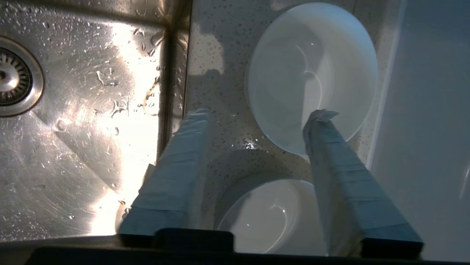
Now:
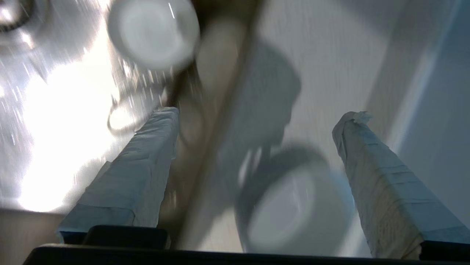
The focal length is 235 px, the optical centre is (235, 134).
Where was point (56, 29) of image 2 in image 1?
[47, 84]
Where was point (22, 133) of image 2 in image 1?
[47, 177]
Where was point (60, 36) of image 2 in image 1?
[52, 90]
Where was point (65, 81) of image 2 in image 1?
[67, 126]
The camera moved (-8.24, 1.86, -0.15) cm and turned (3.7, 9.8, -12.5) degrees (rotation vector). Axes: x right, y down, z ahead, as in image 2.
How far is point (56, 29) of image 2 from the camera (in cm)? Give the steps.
In image 1: (47, 84)
Lens distortion: small
Corrected for the turn = (47, 84) rotated by (-3.7, -9.8, 12.5) degrees = (-8, 43)
Parallax in x = -8 − 56 = -64 px
Pixels from centre = -8 − 235 = -243 px
Depth = (focal length × move right − pixels from centre × move ahead) / parallax = (235 × (-8.24) − (-243) × (-0.15)) / (-64) = (-1936.4 − 36.45) / (-64) = -1972.85 / (-64) = 30.8 cm
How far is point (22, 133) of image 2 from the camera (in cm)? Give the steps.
In image 1: (47, 177)
Lens distortion: small
Corrected for the turn = (47, 177) rotated by (-3.7, -9.8, 12.5) degrees = (-41, 147)
Parallax in x = -41 − 22 = -63 px
Pixels from centre = -41 − 235 = -276 px
Depth = (focal length × move right − pixels from centre × move ahead) / parallax = (235 × (-8.24) − (-276) × (-0.15)) / (-63) = (-1936.4 − 41.4) / (-63) = -1977.8 / (-63) = 31.4 cm
